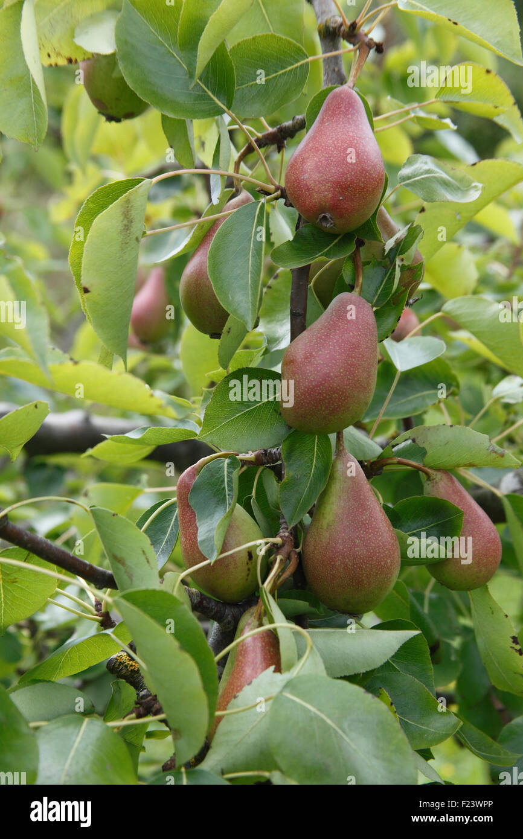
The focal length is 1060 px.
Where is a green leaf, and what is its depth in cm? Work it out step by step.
Position in the image: (109, 257)
Edges: (104, 346), (116, 181)
Size in pixels = √((116 − 104)² + (346 − 181)²) = 165 px
True size ≈ 8.5 cm
Depth = focal length × true size / size in pixels = 1060 × 8.5 / 165 = 54.6 cm
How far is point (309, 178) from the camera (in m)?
0.531
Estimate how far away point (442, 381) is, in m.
0.721
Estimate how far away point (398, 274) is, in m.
0.563
